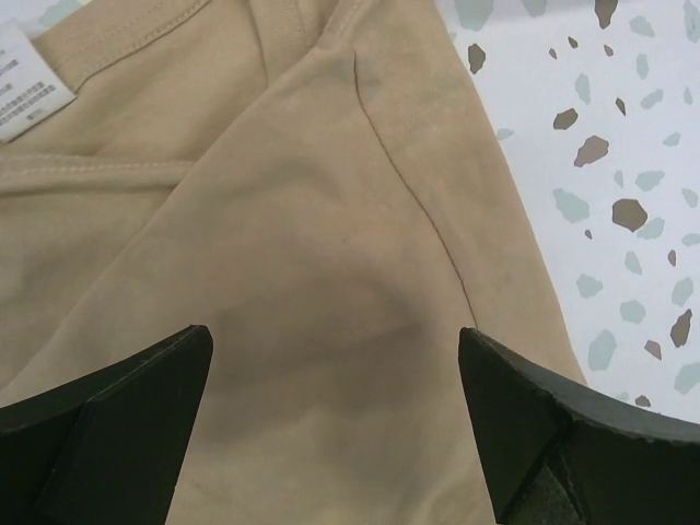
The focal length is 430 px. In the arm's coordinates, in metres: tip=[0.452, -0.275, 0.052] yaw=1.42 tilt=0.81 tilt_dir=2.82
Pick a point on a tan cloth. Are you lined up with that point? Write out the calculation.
Tan cloth: at (286, 181)
Spot straight below the gripper: (326, 325)
Gap right in the picture ≈ -0.016 m
Gap up in the picture ≈ 0.056 m
Picture right, in the arm's axes = (cos(yaw), sin(yaw)) = (cos(1.42), sin(1.42)) = (0.150, 0.989)
Picture up, in the arm's axes = (-sin(yaw), cos(yaw)) = (-0.989, 0.150)
Move = gap right × picture right + gap up × picture up = -0.016 × (0.150, 0.989) + 0.056 × (-0.989, 0.150) = (-0.058, -0.007) m
Goal = tip + move = (0.452, -0.275) + (-0.058, -0.007) = (0.394, -0.282) m
Distance to move = √((-0.058)² + (-0.007)²) = 0.058 m
Lined up (within 0.02 m)? 0.058 ≥ 0.02, so no
